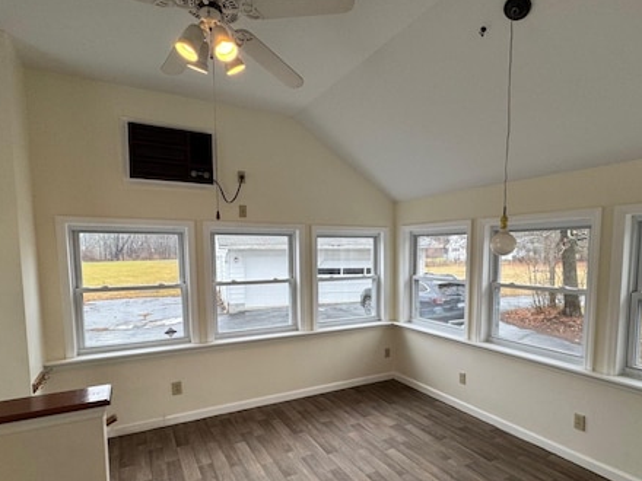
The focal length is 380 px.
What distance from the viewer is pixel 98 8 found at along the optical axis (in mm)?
2382

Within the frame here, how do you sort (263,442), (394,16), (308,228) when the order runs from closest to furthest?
(394,16)
(263,442)
(308,228)

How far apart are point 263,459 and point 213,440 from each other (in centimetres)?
56

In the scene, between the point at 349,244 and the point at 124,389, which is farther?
the point at 349,244

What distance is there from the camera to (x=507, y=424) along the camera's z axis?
313cm

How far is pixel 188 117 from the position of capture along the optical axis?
3.62m

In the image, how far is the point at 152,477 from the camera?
261 centimetres

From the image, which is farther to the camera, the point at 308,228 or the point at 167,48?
the point at 308,228

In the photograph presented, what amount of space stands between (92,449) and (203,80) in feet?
8.96

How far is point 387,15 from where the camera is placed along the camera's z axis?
2.43 meters

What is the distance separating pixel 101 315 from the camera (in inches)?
133

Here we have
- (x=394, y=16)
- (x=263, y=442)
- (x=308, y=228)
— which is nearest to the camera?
(x=394, y=16)

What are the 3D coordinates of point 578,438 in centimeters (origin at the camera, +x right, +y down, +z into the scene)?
(195, 150, 263)

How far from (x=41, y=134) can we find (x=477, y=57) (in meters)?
3.17

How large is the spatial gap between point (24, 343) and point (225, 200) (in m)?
1.90

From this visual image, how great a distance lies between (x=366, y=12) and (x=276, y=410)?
3.38 m

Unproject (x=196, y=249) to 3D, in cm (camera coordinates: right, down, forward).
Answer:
(-114, 11, 361)

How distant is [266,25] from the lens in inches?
99.7

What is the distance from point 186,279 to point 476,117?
111 inches

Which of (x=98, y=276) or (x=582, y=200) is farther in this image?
(x=98, y=276)

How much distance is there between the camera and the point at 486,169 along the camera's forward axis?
3323 millimetres

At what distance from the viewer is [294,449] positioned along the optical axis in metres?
2.93

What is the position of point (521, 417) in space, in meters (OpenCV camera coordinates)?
(1.73, 1.53, 3.04)
